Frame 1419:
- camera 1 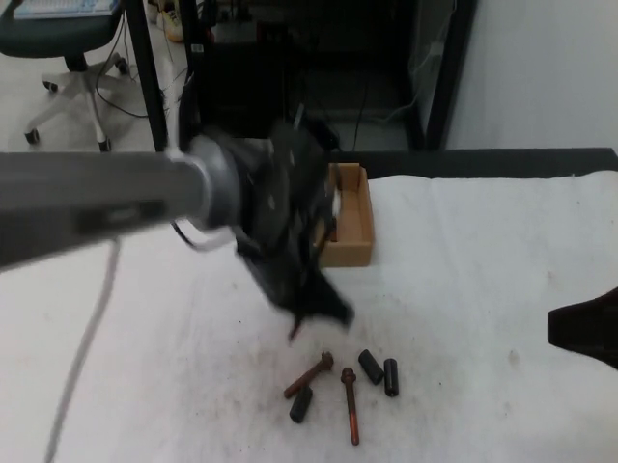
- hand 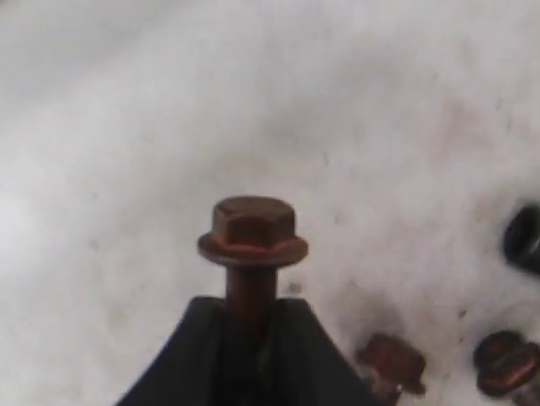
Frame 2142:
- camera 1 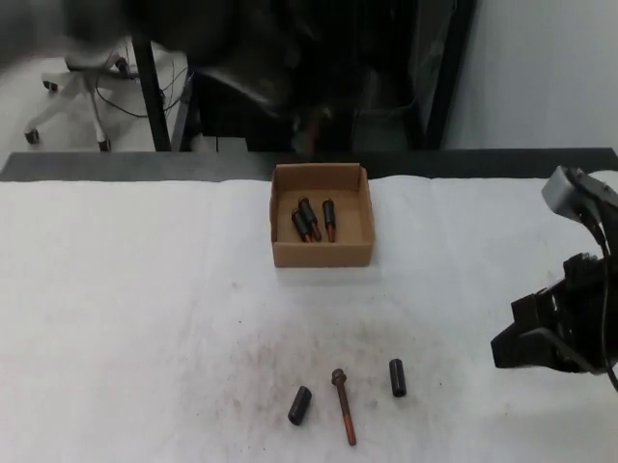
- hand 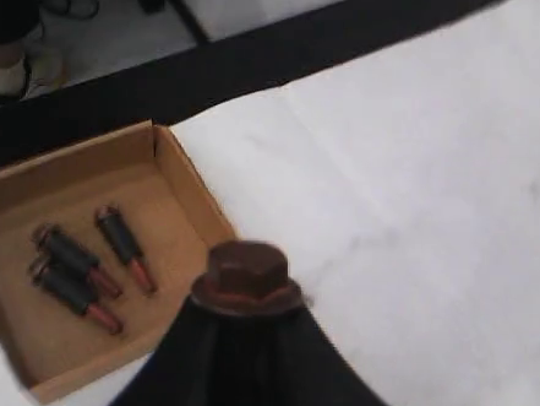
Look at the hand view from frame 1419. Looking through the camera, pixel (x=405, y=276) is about 17.7cm away.
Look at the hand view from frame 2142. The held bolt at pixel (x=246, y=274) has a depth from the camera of 10.0cm.
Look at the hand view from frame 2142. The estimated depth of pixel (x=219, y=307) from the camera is 10.0cm.
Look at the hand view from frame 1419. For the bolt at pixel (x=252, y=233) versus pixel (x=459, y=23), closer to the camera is the bolt at pixel (x=252, y=233).
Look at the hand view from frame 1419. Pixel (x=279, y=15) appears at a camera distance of 16.6cm.
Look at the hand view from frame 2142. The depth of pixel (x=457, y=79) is 52.2cm.
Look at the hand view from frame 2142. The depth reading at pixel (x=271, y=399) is 10.5cm.
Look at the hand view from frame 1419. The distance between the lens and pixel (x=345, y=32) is 16.8cm.
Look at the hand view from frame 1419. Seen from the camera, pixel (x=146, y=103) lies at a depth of 16.5cm.
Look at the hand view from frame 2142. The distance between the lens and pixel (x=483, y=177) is 48.2cm.
